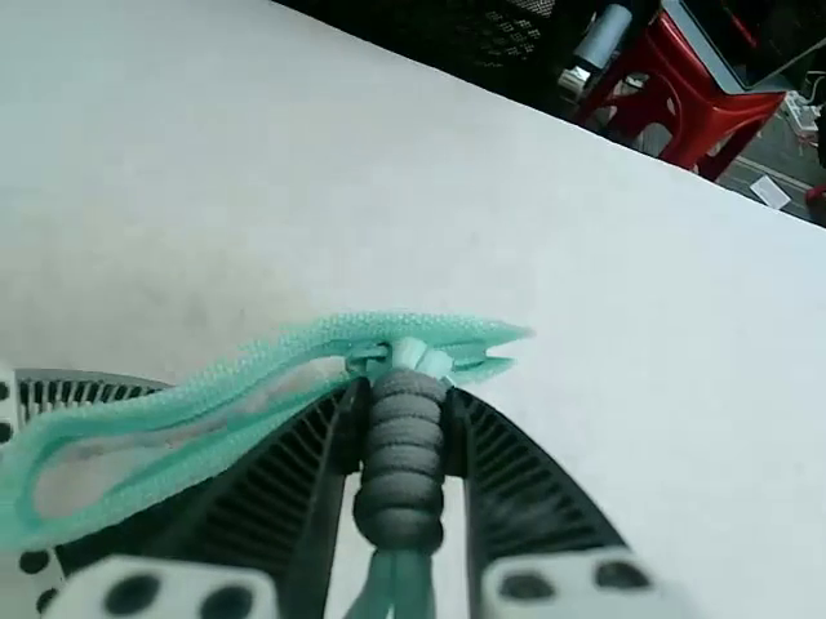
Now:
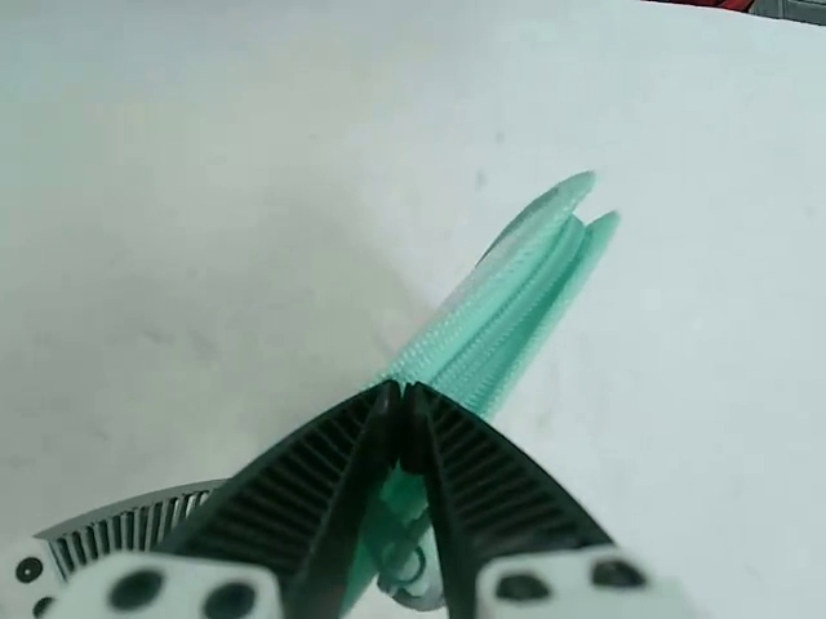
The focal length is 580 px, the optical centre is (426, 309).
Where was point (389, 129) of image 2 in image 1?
[414, 208]
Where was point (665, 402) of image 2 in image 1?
[606, 487]
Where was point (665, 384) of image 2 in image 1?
[608, 471]
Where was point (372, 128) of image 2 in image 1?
[401, 204]
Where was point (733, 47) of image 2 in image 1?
[684, 223]
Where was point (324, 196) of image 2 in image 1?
[349, 243]
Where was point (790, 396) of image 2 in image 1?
[710, 506]
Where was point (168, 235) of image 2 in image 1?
[205, 237]
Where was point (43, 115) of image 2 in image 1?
[125, 116]
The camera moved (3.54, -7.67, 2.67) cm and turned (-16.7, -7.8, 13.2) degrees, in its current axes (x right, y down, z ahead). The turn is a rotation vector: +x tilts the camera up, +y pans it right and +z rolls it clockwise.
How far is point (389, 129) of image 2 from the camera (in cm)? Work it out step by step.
Match in image 1: (414, 208)
Lens distortion: small
Corrected for the turn = (414, 208) rotated by (16.7, 7.8, -13.2) degrees = (450, 16)
Shift in y = 16 - 129 = -113 px
Pixels from centre = 16 - 309 = -293 px
Depth = (focal length * move down - pixels from centre * move ahead) / shift = (580 * (-7.67) - (-293) * 2.67) / (-113) = (-4448.6 - (-782.31)) / (-113) = -3666.29 / (-113) = 32.4 cm
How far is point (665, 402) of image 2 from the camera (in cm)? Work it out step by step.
Match in image 1: (606, 487)
Lens distortion: small
Corrected for the turn = (606, 487) rotated by (16.7, 7.8, -13.2) degrees = (706, 263)
Shift in y = 263 - 402 = -139 px
Pixels from centre = 263 - 309 = -46 px
Depth = (focal length * move down - pixels from centre * move ahead) / shift = (580 * (-7.67) - (-46) * 2.67) / (-139) = (-4448.6 - (-122.82)) / (-139) = -4325.78 / (-139) = 31.1 cm
